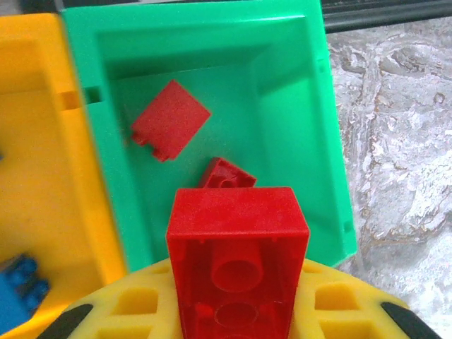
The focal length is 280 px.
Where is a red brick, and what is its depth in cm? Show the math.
Location: (237, 230)
Endpoints: (171, 263), (302, 263)
Span in the image = 302 - 171 = 131 px
Physical span ~ 2.6 cm
Distance from the camera = focal length * physical span / span in the image = 280 * 2.6 / 131 = 5.6 cm
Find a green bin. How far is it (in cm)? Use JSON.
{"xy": [293, 113], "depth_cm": 17.1}
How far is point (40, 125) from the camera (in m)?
0.174
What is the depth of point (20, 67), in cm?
12.9
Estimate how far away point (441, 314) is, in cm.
29.2
